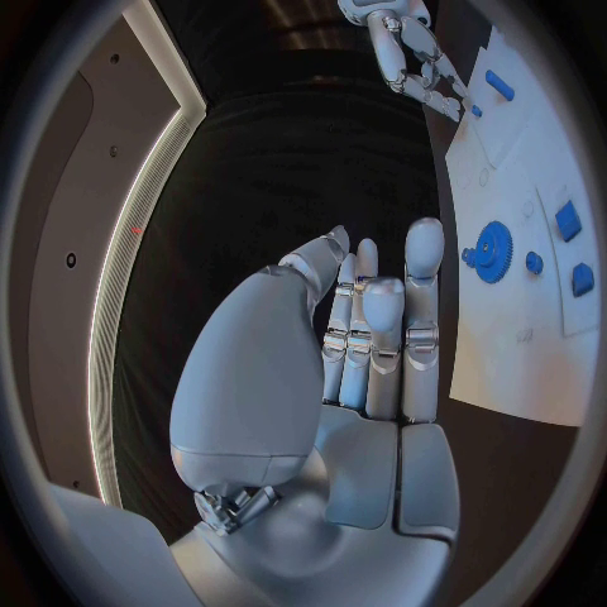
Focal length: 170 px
Measured in 3D, the distance from the surface at (x=262, y=123) to the surface at (x=359, y=130) is 577 mm.
Going straight from the surface at (x=224, y=248) to the surface at (x=208, y=305) covers 215 mm.
The range from the camera to the surface at (x=359, y=154) is 646 mm.
